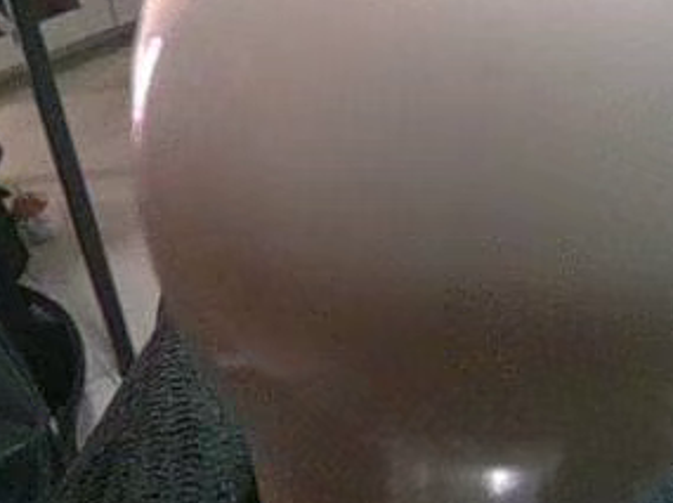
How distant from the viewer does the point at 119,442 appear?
6.4cm

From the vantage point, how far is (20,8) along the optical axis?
33.78 inches

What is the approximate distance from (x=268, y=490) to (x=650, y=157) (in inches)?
1.15

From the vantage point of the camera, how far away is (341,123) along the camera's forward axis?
0.052 metres

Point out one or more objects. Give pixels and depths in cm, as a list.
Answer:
- knob [494, 81]: 5.0 cm

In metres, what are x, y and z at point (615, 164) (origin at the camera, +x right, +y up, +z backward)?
(0.015, 0.005, -0.052)

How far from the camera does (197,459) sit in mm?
61

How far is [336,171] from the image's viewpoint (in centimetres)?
5.3

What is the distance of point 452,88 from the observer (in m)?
0.050

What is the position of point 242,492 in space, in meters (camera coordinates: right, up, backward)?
(-0.006, -0.015, -0.061)

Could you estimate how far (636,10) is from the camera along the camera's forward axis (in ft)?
0.164

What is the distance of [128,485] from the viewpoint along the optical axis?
61 millimetres
